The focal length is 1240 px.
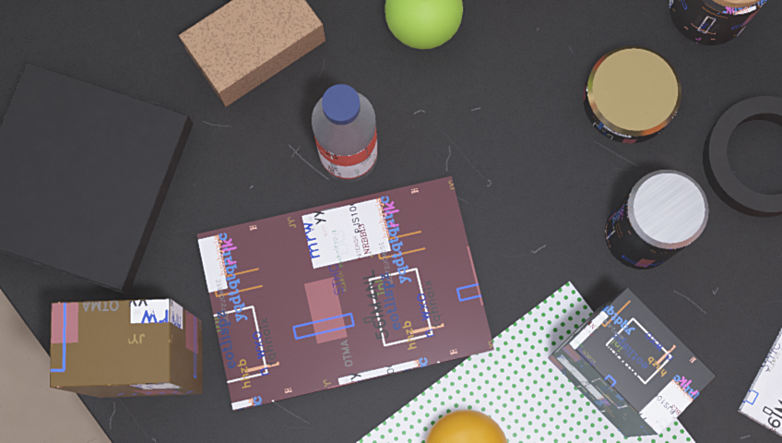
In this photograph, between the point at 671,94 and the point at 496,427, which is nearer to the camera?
the point at 496,427

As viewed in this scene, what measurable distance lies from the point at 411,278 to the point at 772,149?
35.5cm

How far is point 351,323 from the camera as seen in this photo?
1.102m

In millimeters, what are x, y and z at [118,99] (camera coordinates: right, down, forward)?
(-247, -111, 1122)

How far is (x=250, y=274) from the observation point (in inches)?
43.73

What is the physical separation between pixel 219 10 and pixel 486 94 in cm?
25.7

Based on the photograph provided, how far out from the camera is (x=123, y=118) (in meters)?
1.119

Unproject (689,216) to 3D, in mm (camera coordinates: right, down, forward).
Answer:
(242, -4, 1006)

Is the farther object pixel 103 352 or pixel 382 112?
pixel 382 112

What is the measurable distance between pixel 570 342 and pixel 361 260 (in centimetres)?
23.0

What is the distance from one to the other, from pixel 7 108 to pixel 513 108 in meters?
0.461

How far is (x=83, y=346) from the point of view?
3.107ft

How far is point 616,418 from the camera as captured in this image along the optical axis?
1054 millimetres

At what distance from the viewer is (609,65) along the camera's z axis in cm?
112.1

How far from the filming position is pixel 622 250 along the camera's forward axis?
1080mm

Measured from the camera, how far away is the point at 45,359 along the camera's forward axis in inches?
67.73

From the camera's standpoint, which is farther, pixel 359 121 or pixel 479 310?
pixel 479 310
